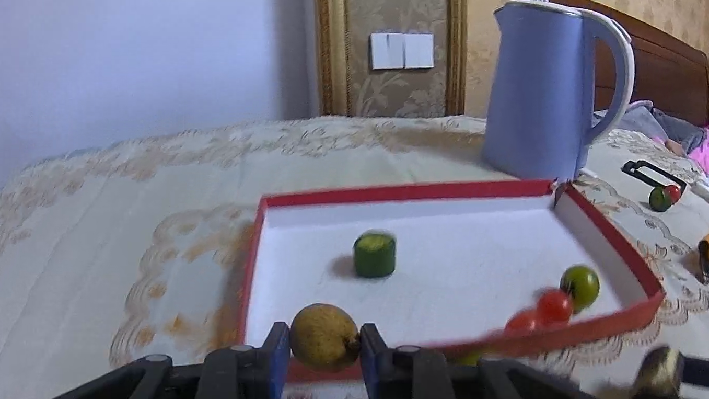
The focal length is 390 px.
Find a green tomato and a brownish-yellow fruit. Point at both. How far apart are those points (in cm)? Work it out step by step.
Green tomato: pixel (579, 280), depth ≈ 24.4 cm
Brownish-yellow fruit: pixel (324, 334), depth ≈ 13.9 cm
Gap in the image plane ≈ 18.8 cm
Depth gap = 24.4 - 13.9 = 10.5 cm
Distance = sqrt(gap in the image plane^2 + depth gap^2) = sqrt(18.8^2 + 10.5^2) = 21.5 cm
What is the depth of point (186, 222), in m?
0.392
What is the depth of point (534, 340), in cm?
21.2
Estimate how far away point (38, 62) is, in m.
0.698
